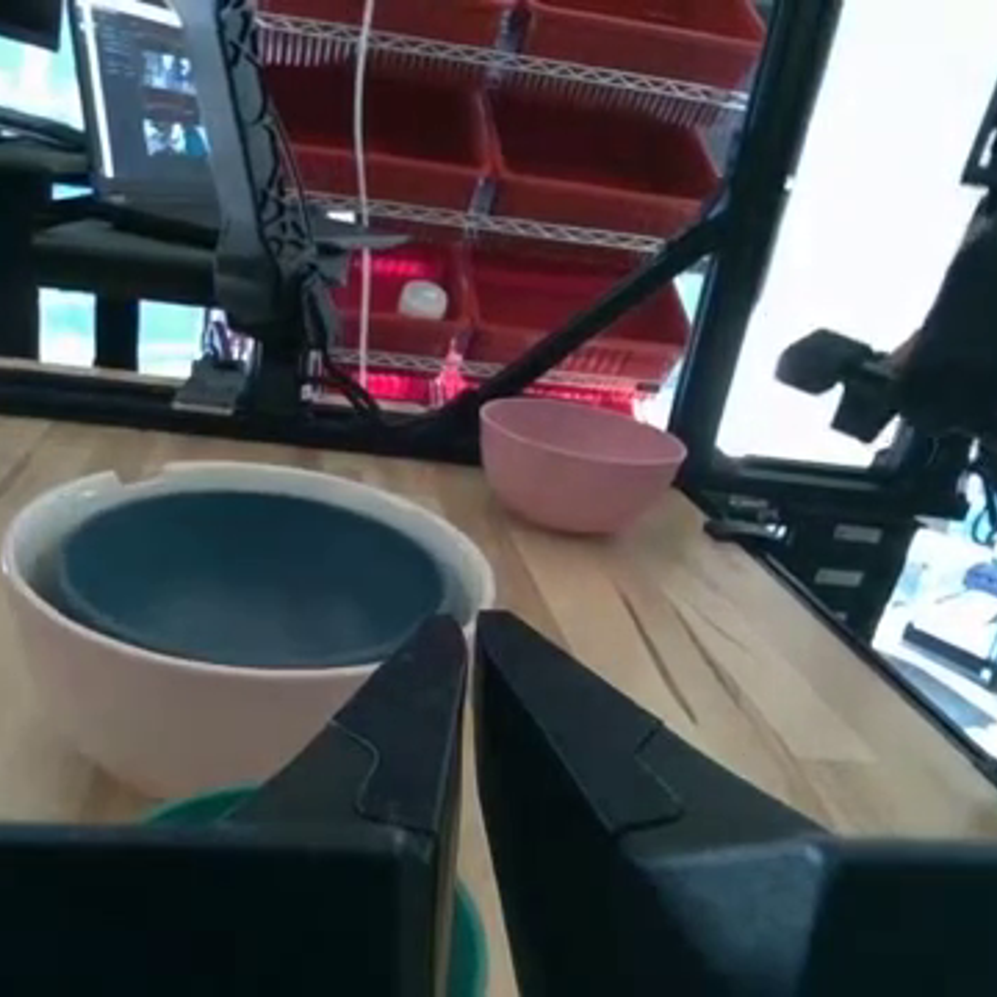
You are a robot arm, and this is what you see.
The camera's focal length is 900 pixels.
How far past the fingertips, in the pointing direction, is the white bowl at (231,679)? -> ~13.1 centimeters
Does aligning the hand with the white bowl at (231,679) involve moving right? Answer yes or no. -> no
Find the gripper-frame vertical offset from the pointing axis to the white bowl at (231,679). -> 8.0 centimeters down
